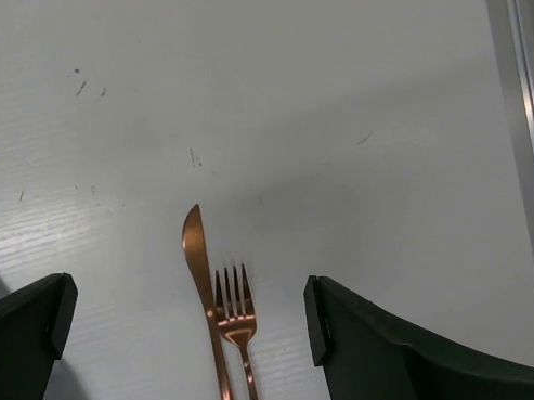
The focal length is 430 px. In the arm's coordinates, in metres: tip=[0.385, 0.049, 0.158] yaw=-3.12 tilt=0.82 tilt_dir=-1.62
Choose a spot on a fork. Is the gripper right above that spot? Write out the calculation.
Fork: at (236, 323)
Where the gripper would land: (180, 248)
Error right in the picture ≈ 0.040 m
Error up in the picture ≈ -0.052 m
Picture right, in the arm's axes = (cos(yaw), sin(yaw)) = (cos(-3.12), sin(-3.12)) = (-1.000, -0.022)
Picture up, in the arm's axes = (-sin(yaw), cos(yaw)) = (0.022, -1.000)
Move = error right · picture right + error up · picture up = 0.040 · (-1.000, -0.022) + (-0.052) · (0.022, -1.000) = (-0.041, 0.051) m
Goal = tip + move = (0.385, 0.049) + (-0.041, 0.051) = (0.344, 0.100) m
Length of the move = √((-0.041)² + 0.051²) = 0.065 m
Lined up (within 0.02 m)? 0.065 ≥ 0.02, so no
